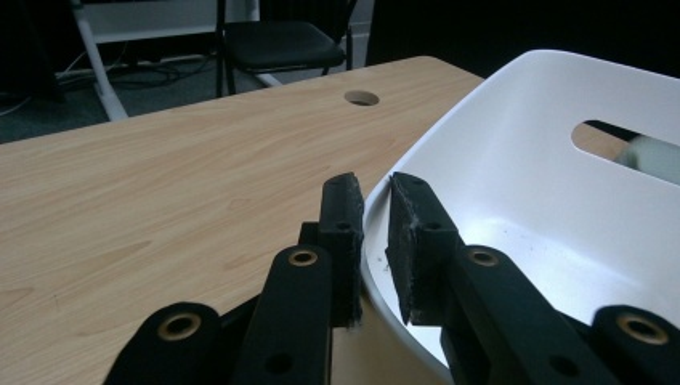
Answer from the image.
1. Depth-wise, how much farther is the spot at (x=374, y=100) than the spot at (x=433, y=275)?
41 cm
2. Depth-wise, how much farther is the spot at (x=308, y=42) than the spot at (x=127, y=162)?
81 cm
3. Depth-wise, how much farther is the spot at (x=76, y=364) than the spot at (x=177, y=331)?
14 cm
4. the depth at the spot at (x=159, y=336)?
5 cm
5. What's the 3D distance the spot at (x=177, y=331) to the spot at (x=76, y=364)?
20 cm
6. In the actual world, the spot at (x=374, y=100) is how far from the spot at (x=308, y=42)?
76 cm
7. Estimate, in the real 3D scene, the distance from the spot at (x=127, y=162) to the spot at (x=433, y=275).
34 cm
